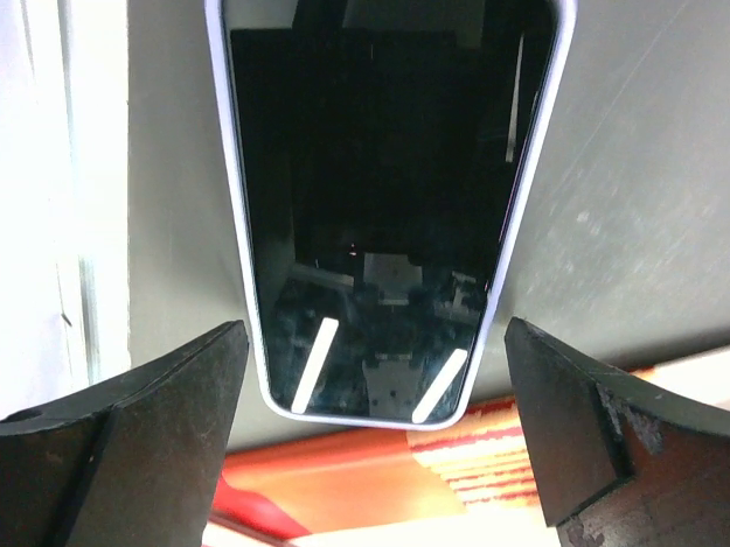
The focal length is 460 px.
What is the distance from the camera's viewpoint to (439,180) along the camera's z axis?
119 millimetres

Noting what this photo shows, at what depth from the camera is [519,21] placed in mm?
96

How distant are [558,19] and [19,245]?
220 millimetres

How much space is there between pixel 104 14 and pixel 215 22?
79 millimetres

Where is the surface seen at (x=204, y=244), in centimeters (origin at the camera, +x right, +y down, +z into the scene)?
(-5.0, -0.9, 14.4)

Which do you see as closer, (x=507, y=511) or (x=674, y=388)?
(x=674, y=388)

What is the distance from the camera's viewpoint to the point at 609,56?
4.00 inches

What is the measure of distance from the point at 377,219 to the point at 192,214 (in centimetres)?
5.7

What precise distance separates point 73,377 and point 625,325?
29.2 cm

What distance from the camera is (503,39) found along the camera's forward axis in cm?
9.9

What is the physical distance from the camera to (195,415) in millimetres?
108

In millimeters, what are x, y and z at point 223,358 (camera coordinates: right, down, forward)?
(-39, 24, 127)

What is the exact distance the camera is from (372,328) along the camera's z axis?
5.91 inches

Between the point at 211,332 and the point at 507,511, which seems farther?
the point at 507,511

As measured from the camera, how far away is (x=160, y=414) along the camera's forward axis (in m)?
0.091

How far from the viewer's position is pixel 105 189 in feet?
0.629

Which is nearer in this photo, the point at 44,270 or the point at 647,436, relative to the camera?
the point at 647,436
